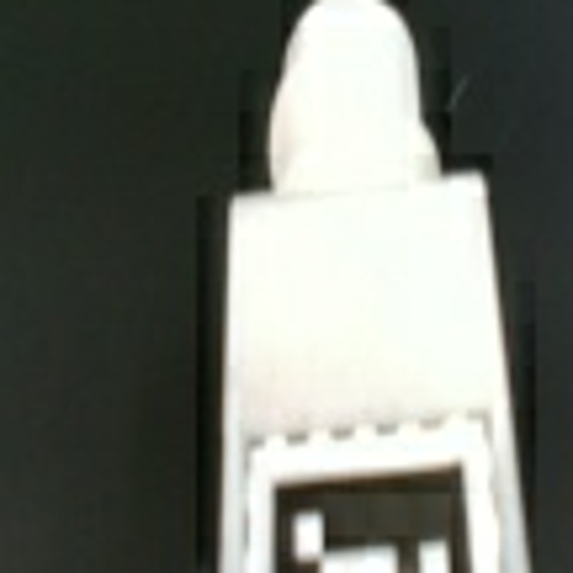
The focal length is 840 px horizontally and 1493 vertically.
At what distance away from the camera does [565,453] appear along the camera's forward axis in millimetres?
152

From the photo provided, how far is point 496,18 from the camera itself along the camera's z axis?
190 mm

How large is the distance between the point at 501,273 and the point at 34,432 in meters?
0.093

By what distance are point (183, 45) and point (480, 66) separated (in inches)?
2.72

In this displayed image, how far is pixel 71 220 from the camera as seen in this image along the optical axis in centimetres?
18.3

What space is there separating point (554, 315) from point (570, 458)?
0.059 ft

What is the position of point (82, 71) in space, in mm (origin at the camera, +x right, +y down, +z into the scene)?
(-48, -28, 198)

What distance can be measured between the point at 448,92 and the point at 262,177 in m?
0.043

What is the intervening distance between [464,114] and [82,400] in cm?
8.7

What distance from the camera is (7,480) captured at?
0.162m

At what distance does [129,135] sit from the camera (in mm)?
189

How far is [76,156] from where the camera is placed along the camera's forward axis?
18.9cm

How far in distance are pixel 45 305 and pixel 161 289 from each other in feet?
0.079

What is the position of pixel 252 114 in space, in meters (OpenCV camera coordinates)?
(-0.008, -0.022, 0.188)

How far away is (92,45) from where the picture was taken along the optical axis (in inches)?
7.91

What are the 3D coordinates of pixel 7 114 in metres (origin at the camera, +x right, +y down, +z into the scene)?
(-0.064, -0.022, 0.196)

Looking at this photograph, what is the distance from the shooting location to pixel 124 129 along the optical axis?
0.190m

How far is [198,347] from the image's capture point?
0.168 metres
